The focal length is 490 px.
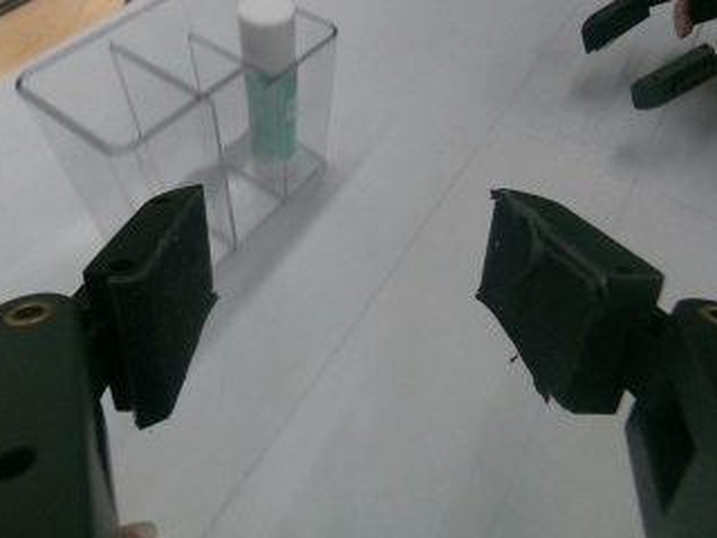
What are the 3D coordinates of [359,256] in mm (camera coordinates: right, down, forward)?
(0, -7, 261)

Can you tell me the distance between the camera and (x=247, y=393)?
0.22 meters

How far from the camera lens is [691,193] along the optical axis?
1.034 feet

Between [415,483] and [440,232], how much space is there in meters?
0.13

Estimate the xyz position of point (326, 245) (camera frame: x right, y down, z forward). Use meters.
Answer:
(-0.018, -0.013, 0.263)

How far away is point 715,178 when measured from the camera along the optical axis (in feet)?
1.07

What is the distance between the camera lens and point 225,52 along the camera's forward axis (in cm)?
22.9

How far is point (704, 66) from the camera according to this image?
0.29m

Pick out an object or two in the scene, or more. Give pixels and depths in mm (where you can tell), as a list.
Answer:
- clear plastic organiser [119,135]
- white cap [267,36]: 207 mm

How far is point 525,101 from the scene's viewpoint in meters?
0.35

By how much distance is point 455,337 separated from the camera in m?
0.24

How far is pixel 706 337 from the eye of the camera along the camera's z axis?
0.236 feet

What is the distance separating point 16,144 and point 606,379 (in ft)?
1.11

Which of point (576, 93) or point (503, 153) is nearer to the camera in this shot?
point (503, 153)

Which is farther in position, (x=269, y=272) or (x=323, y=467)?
(x=269, y=272)

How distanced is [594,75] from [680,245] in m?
0.16

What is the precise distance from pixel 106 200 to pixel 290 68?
0.10m
